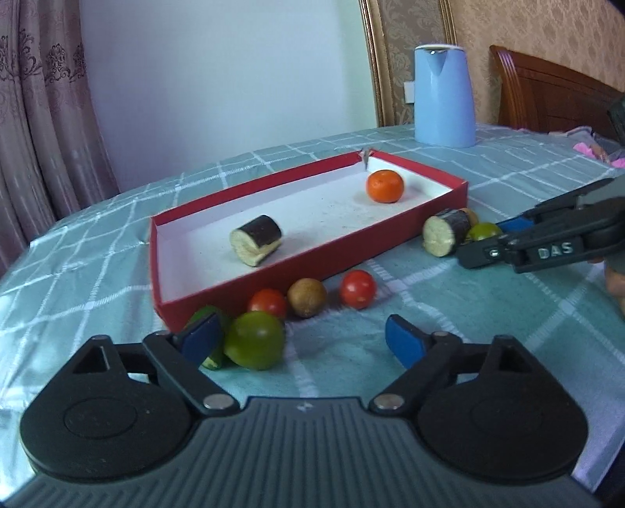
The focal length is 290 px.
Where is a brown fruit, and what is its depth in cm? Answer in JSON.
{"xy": [307, 297], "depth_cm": 18.7}
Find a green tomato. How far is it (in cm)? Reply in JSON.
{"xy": [255, 345], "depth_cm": 14.6}
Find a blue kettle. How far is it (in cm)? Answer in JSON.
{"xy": [444, 97], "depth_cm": 50.6}
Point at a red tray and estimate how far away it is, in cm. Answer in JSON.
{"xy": [297, 266], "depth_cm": 20.5}
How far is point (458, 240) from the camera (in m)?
0.216
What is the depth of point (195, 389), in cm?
6.4
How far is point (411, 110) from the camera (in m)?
1.045
